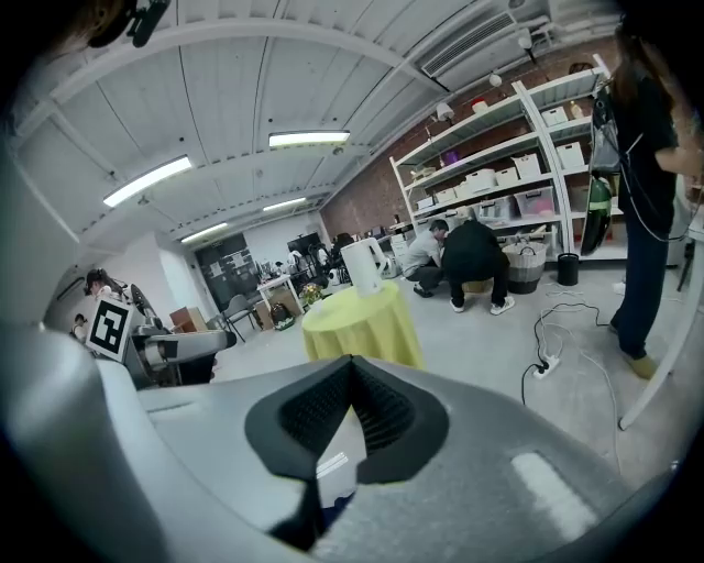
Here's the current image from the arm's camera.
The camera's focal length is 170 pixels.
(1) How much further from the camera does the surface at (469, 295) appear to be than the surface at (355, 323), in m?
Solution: 0.98 meters
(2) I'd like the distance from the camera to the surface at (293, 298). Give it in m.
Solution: 2.78 meters
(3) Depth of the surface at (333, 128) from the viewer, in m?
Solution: 2.17 meters
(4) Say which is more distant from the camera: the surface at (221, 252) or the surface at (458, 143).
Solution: The surface at (221, 252)
